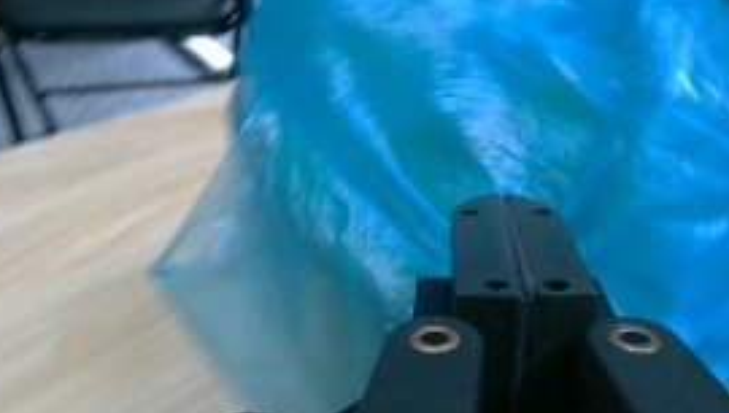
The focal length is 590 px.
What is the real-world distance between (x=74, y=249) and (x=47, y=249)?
0.015m

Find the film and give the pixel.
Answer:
[500,101]

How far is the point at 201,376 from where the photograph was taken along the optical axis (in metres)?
0.330

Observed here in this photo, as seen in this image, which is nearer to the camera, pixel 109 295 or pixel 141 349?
pixel 141 349

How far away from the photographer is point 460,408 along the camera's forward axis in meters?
0.059

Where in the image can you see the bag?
[576, 130]

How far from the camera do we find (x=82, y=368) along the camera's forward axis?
1.086 feet

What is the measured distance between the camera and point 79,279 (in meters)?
0.378

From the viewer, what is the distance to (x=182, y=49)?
6.113 ft

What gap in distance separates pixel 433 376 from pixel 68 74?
1858mm

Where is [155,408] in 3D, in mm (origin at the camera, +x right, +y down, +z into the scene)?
(-106, 104, 314)

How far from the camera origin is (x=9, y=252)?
391 mm

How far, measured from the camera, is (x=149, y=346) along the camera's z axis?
343 millimetres

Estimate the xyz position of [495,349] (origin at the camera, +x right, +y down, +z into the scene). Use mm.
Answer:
(18, 20, 78)

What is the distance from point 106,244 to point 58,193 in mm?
68

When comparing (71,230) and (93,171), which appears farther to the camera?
(93,171)

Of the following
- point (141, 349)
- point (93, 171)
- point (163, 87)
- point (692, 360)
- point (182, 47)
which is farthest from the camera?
point (182, 47)

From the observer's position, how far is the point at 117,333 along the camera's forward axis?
34.9 cm

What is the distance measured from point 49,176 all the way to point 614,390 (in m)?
0.465
